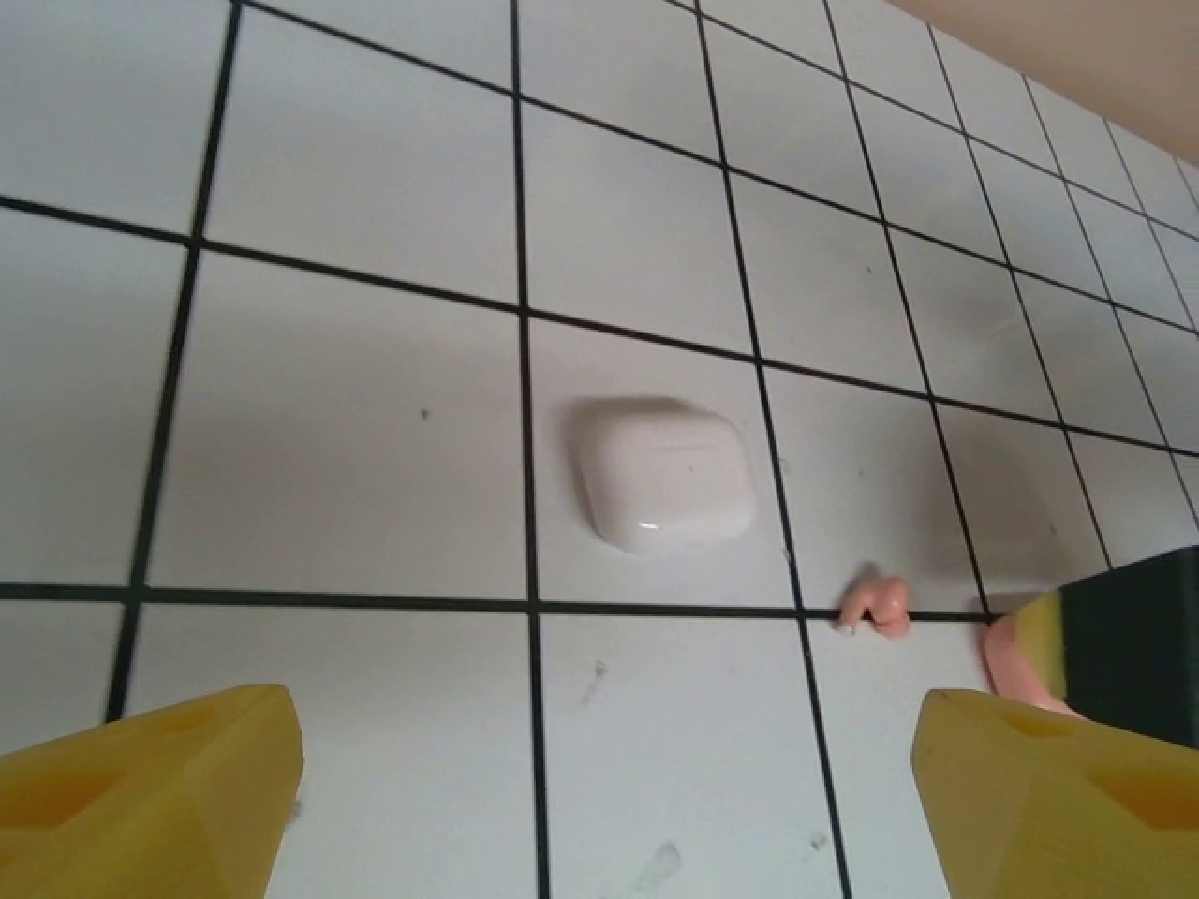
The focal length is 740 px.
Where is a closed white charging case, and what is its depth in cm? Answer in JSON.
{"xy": [662, 472], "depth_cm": 23.2}
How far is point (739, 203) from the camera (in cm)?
32.8
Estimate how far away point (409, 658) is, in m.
0.193
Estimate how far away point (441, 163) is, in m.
0.259
